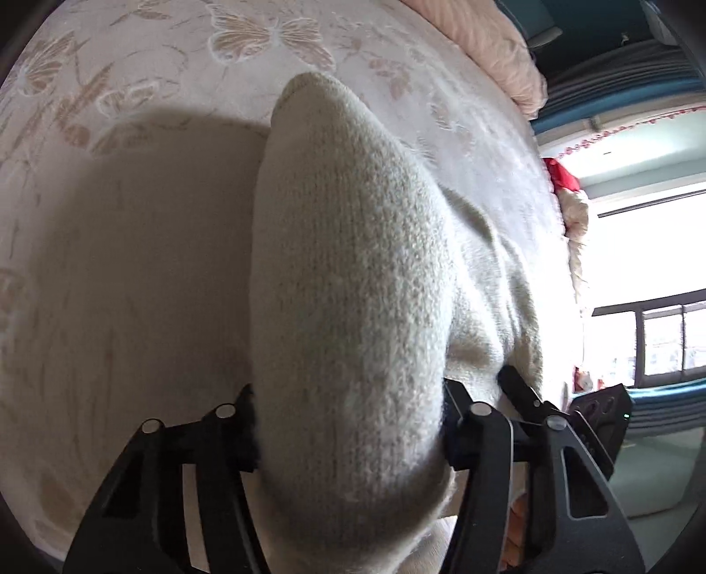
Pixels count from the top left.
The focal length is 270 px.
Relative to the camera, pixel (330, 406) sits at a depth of 2.7 in.
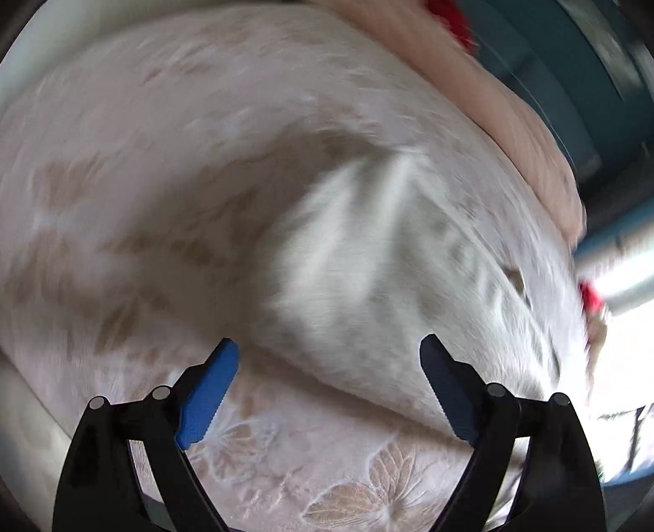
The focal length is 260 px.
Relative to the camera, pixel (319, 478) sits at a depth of 5.1 in.
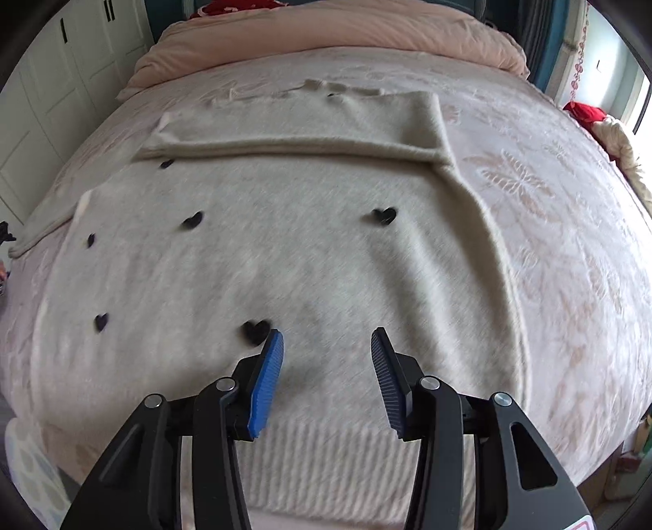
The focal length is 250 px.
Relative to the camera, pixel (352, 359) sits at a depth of 6.3 in.
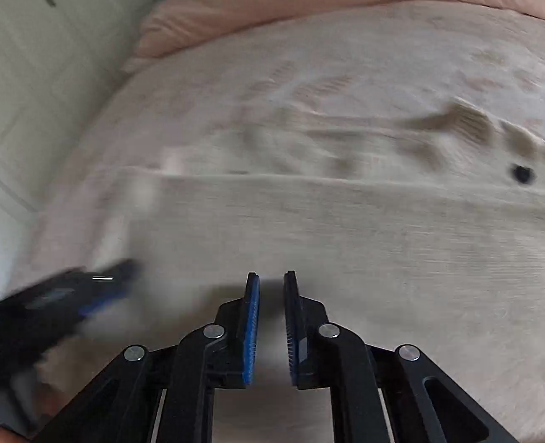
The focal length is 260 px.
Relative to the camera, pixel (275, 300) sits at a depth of 7.1 in.
